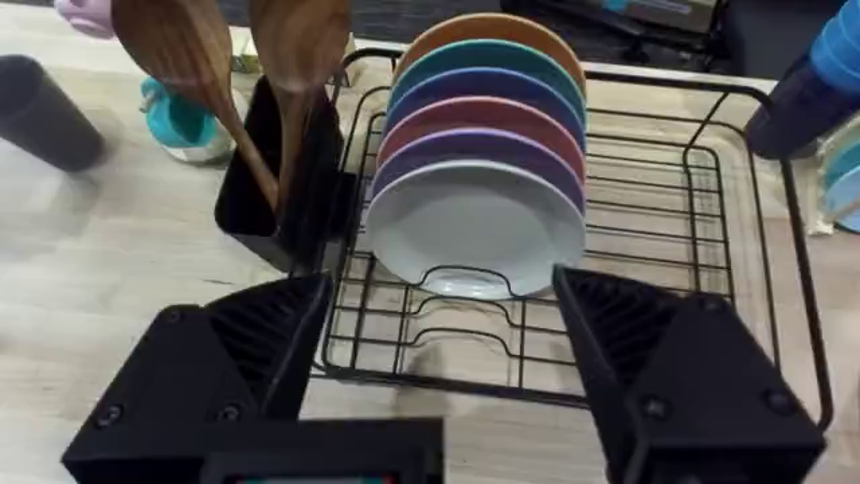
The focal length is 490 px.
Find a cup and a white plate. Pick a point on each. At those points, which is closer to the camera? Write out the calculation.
Cup: pixel (46, 127), depth ~ 45.2 cm
White plate: pixel (473, 214), depth ~ 39.3 cm
Depths: 39.3 < 45.2
Closer: white plate
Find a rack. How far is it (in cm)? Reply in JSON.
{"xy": [681, 230], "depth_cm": 49.4}
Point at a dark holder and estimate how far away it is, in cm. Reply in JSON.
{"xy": [285, 237], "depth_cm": 36.9}
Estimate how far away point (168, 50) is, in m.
0.34
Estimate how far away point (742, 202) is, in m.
0.51
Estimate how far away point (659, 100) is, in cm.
55.3
